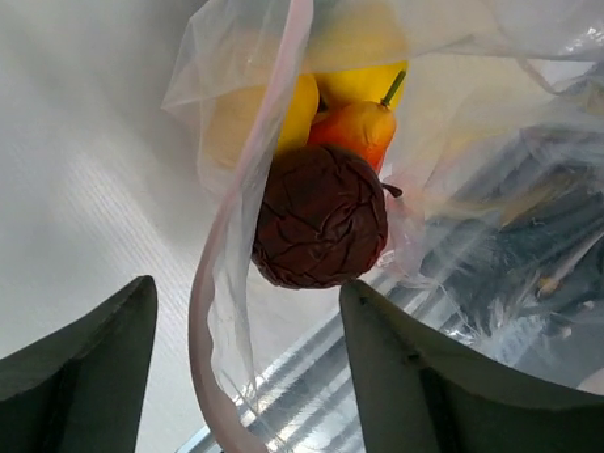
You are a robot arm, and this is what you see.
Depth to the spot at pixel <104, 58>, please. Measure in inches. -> 11.3
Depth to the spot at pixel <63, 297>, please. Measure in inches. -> 11.2
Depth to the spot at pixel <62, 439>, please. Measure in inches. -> 2.9
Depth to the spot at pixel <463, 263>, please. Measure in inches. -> 17.3
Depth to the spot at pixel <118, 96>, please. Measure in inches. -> 11.5
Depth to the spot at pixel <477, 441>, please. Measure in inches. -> 2.5
